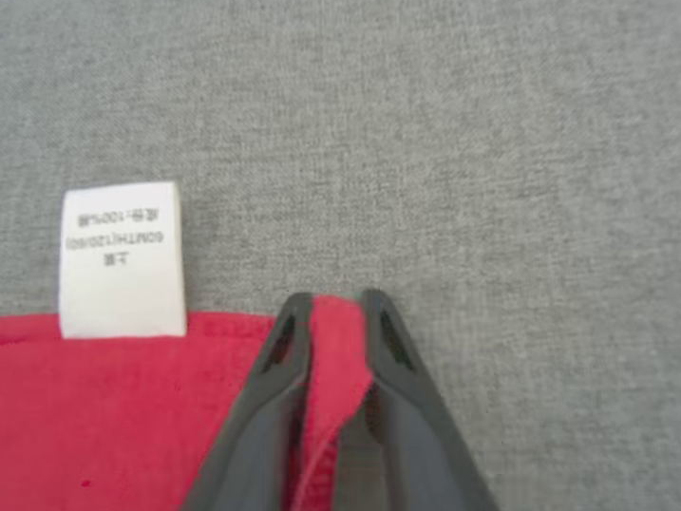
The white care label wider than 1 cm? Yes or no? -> Yes.
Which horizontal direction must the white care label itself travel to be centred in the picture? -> Right.
